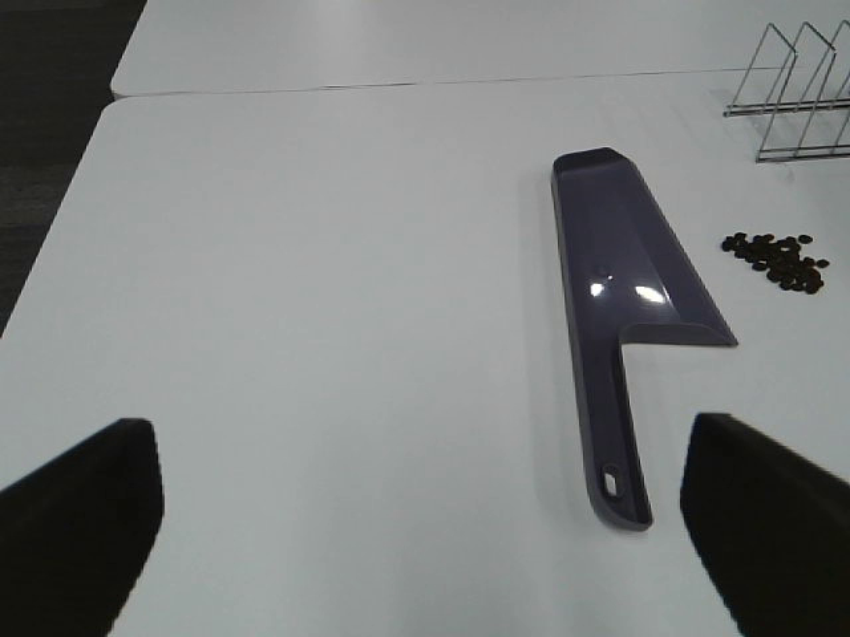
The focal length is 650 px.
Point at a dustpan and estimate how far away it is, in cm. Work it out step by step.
Pixel: (624, 264)
Edge pixels: (569, 345), (728, 327)
Span in pixels = sqrt((728 - 569)^2 + (345 - 327)^2) = 160 px
True span: about 11.4 cm
Distance = focal length * true span / span in pixels = 650 * 11.4 / 160 = 46.3 cm
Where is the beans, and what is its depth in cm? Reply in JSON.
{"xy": [778, 259], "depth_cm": 50.9}
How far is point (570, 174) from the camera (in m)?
0.564
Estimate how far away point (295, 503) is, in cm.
38.8
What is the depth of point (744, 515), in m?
0.102
